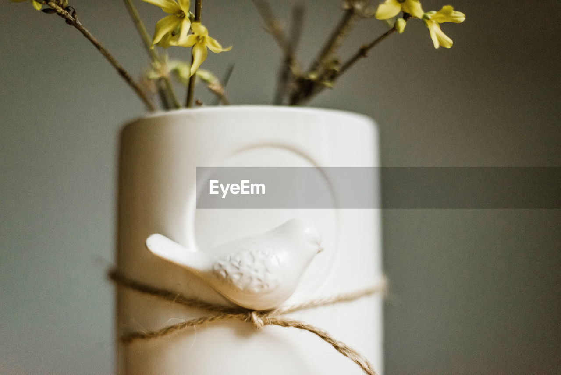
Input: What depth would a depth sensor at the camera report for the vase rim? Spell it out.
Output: Twenty-one centimetres.
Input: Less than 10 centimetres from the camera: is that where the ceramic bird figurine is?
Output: Nope.
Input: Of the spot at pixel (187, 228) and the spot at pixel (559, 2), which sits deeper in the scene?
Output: The spot at pixel (559, 2).
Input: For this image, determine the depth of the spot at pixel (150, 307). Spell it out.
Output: Twenty-two centimetres.
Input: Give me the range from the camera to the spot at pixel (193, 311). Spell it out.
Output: Twenty-one centimetres.
